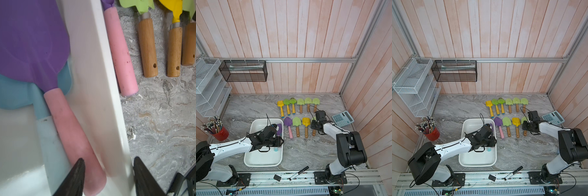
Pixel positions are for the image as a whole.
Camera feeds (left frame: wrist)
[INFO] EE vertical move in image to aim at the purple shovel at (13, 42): up
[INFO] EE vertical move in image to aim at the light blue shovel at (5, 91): up
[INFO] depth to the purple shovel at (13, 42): 9.4 centimeters
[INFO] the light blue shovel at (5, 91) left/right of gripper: left
